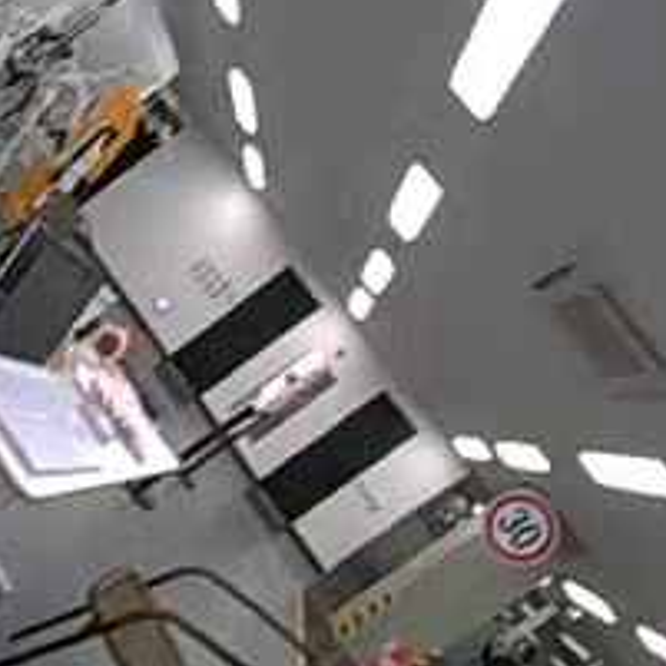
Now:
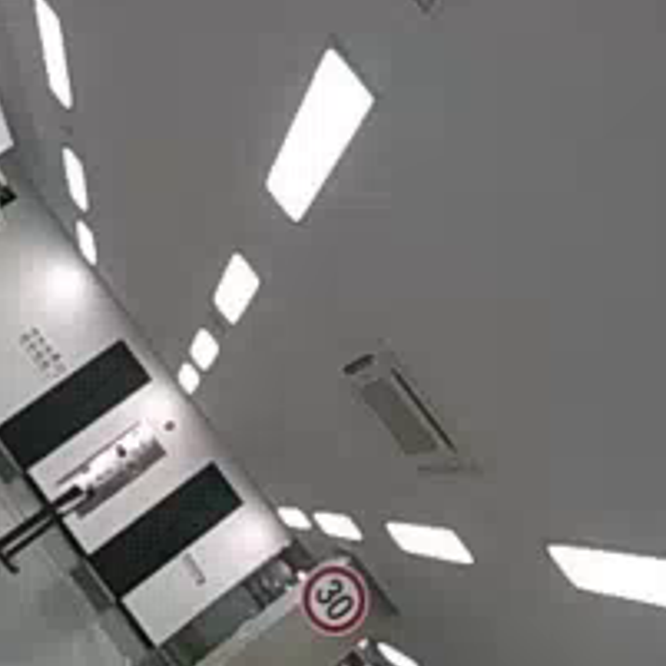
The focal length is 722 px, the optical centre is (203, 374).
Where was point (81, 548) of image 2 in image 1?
[252, 472]
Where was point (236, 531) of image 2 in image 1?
[411, 460]
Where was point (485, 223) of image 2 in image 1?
out of view
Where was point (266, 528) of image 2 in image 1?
[441, 458]
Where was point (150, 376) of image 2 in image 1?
[320, 302]
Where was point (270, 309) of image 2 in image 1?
[453, 222]
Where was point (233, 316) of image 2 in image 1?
[410, 232]
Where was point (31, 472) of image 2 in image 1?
[204, 398]
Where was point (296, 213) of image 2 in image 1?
[483, 112]
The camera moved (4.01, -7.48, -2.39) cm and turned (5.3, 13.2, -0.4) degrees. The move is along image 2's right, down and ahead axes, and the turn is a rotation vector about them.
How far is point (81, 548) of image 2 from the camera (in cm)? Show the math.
In image 1: (252, 472)
Lens distortion: small
Without the rotation = (252, 472) rotated by (-5.3, -13.2, 0.4) degrees = (83, 543)
Parallax in y = 543 - 548 = -5 px, too small to triangulate
Depth by eye ~ 964.4 cm
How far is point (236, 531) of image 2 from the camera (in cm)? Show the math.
In image 1: (411, 460)
Lens distortion: small
Without the rotation = (411, 460) rotated by (-5.3, -13.2, 0.4) degrees = (240, 525)
Parallax in y = 525 - 531 = -6 px, too small to triangulate
Depth by eye ~ 996.5 cm
